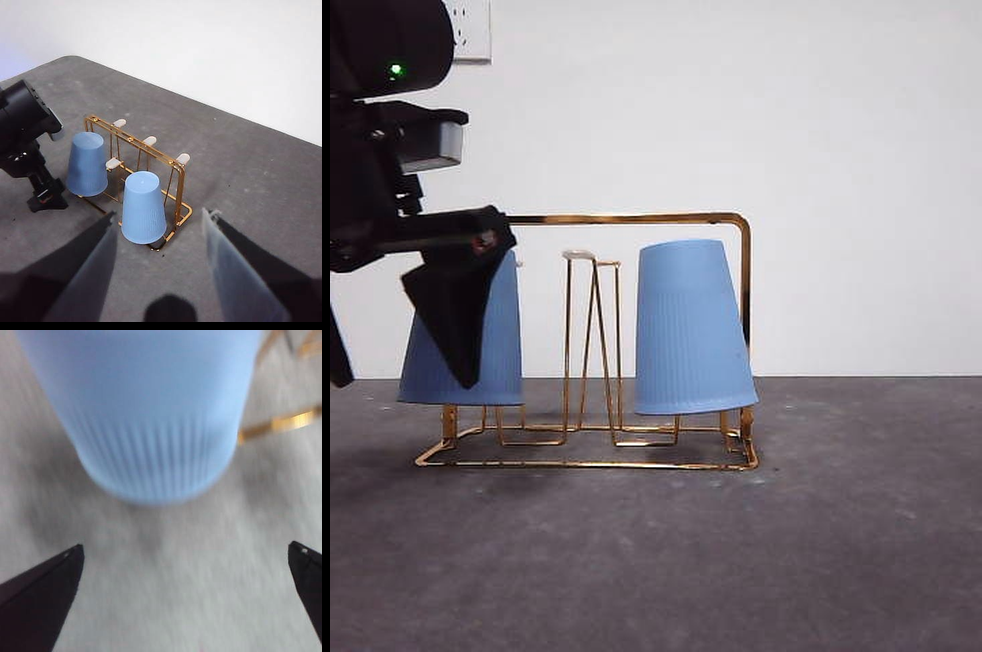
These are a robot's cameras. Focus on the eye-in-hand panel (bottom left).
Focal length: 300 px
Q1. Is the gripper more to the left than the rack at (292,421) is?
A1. yes

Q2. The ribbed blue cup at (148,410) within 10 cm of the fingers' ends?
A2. yes

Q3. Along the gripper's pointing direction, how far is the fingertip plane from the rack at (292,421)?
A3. 94 mm

